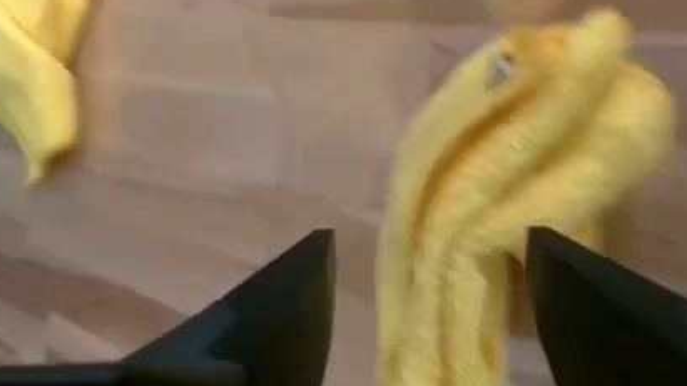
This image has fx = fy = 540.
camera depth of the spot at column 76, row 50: 0.416 m
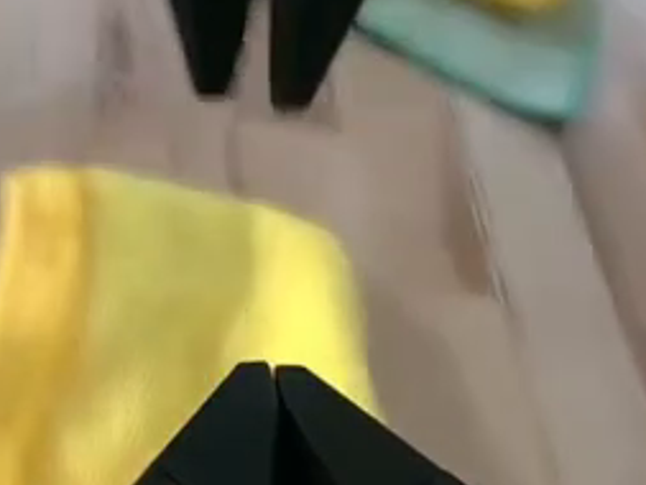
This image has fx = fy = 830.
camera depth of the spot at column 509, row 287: 0.279 m
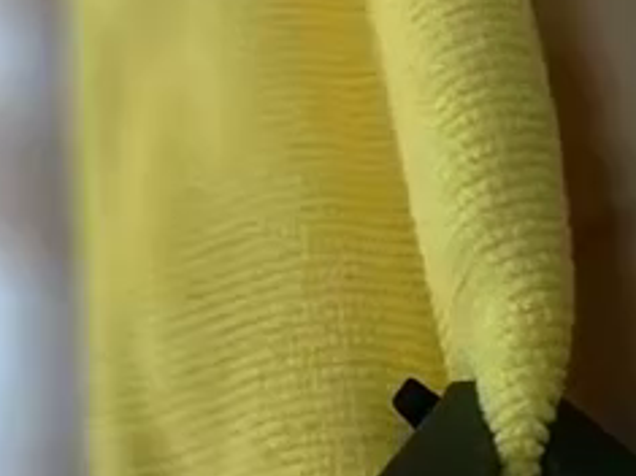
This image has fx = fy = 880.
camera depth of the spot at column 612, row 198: 0.120 m
